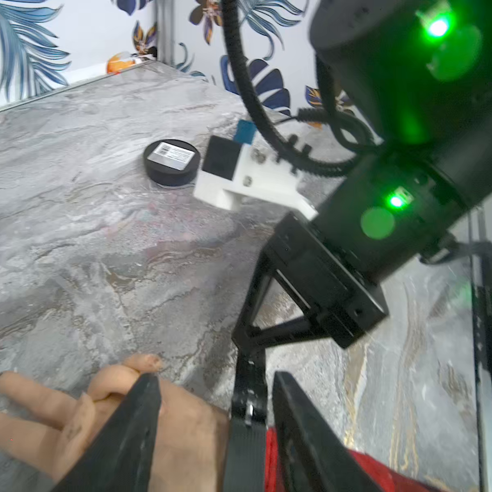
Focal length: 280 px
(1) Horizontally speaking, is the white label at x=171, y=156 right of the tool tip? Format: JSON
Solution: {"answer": false}
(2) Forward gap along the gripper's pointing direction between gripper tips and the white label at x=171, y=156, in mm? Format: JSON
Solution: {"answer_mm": 335}
